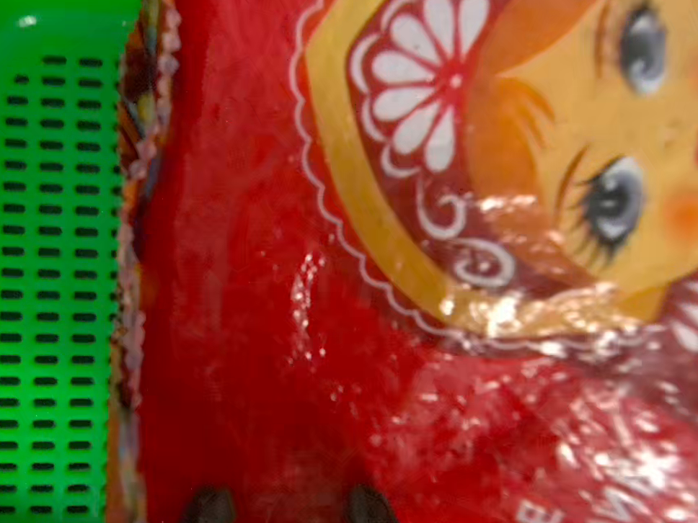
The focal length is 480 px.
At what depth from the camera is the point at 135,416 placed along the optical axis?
8.9 cm

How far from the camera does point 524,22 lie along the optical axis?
85 millimetres

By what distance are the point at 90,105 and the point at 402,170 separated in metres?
0.121

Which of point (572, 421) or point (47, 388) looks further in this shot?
point (47, 388)

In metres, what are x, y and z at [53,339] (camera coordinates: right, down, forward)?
(-0.100, 0.025, 0.154)

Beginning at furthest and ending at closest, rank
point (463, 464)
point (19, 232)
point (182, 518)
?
point (19, 232) > point (463, 464) > point (182, 518)

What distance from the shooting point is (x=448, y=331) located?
101 mm

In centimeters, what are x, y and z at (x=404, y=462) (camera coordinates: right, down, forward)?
(1.0, 3.8, 10.0)

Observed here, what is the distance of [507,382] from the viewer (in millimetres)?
104

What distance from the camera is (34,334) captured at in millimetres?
150

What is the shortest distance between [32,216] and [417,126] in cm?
13.2

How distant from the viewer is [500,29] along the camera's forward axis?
0.085 m

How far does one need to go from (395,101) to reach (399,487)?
0.070m

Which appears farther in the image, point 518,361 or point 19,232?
point 19,232

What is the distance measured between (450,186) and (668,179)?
36 millimetres

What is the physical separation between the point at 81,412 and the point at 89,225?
59 mm

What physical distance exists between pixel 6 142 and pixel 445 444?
0.157 m

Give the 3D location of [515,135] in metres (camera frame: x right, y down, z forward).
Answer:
(0.028, -0.020, 0.087)

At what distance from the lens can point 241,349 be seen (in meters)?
0.095

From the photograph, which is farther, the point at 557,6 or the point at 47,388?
the point at 47,388

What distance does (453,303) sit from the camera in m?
0.099

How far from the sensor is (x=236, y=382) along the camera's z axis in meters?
0.095

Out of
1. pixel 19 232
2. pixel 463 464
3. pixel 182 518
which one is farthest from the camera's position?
pixel 19 232
